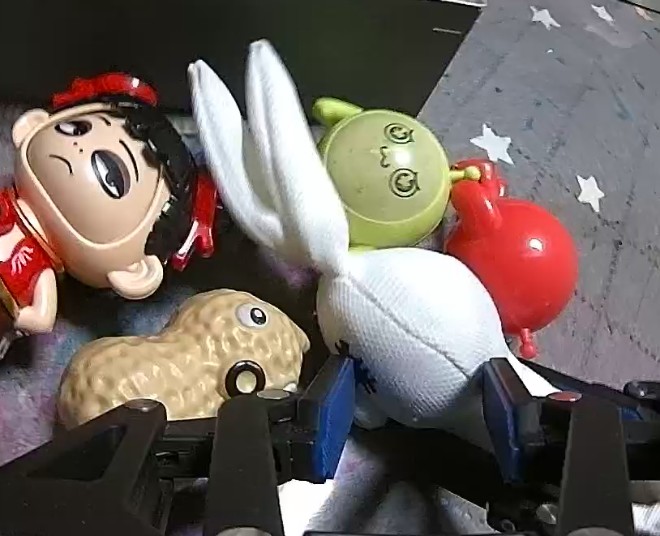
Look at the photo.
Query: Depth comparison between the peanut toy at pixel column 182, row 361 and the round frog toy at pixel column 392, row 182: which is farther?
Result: The farther one is the round frog toy.
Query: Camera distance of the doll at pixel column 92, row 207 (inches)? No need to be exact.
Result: Looks like 6 inches.
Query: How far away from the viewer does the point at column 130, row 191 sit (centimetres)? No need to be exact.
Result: Approximately 15 centimetres.
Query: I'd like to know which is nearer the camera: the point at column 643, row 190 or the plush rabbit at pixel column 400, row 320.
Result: Looks like the plush rabbit at pixel column 400, row 320.
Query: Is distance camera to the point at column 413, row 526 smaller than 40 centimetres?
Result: Yes
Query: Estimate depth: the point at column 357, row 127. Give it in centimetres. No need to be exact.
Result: Depth: 19 centimetres.
